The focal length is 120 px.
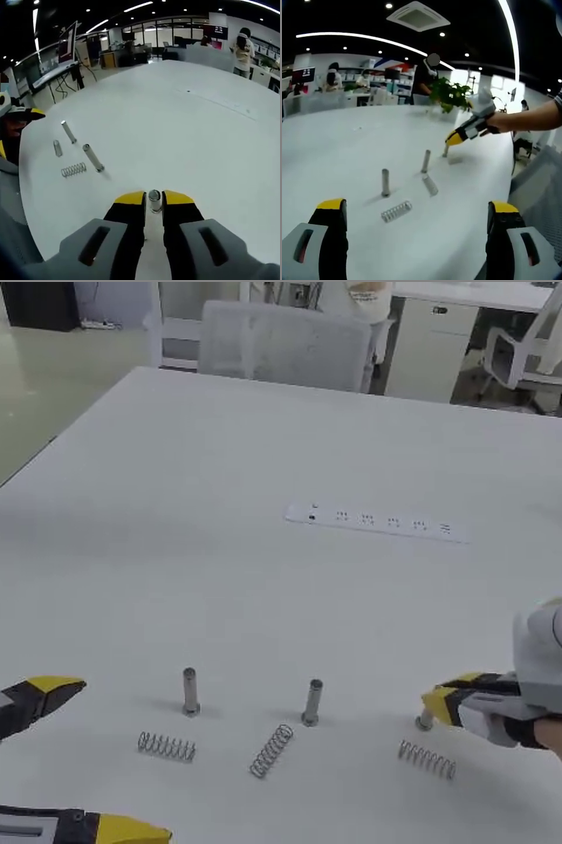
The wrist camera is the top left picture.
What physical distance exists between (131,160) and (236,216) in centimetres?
19.5

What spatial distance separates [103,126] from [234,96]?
1.528 ft

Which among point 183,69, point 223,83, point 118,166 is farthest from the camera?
point 183,69

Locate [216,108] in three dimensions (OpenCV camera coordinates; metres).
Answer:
(0.218, -0.092, 0.297)

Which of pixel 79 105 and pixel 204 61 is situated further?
pixel 204 61

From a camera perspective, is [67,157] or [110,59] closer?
[67,157]

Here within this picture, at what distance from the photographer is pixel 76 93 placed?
0.545 metres

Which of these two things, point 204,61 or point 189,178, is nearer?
point 189,178

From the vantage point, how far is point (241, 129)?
0.224 m

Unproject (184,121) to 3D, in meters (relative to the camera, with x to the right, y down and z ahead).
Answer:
(0.102, -0.042, 0.269)

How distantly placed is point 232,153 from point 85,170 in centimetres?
27.7

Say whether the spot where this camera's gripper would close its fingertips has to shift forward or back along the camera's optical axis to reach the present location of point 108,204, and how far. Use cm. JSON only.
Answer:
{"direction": "forward", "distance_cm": 3.3}

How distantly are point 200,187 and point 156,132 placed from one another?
0.143m

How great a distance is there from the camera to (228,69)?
646 millimetres

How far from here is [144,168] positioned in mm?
197

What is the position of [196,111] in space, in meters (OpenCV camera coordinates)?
(0.147, -0.076, 0.295)

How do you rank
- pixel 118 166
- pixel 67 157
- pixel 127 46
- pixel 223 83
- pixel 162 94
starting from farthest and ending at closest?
pixel 127 46, pixel 223 83, pixel 162 94, pixel 67 157, pixel 118 166

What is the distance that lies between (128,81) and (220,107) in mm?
414

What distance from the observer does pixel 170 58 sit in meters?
3.747

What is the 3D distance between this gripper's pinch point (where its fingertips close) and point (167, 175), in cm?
6.3

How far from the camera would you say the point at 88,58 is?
421.2 centimetres

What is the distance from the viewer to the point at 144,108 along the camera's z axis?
0.330m

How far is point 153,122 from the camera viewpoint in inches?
11.04

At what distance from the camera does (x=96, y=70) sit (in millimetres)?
4353

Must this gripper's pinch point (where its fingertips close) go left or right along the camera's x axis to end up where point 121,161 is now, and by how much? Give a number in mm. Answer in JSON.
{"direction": "left", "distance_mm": 46}

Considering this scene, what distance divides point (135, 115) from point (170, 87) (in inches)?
8.63

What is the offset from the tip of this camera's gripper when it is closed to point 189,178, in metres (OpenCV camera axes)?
(0.060, -0.001, 0.045)
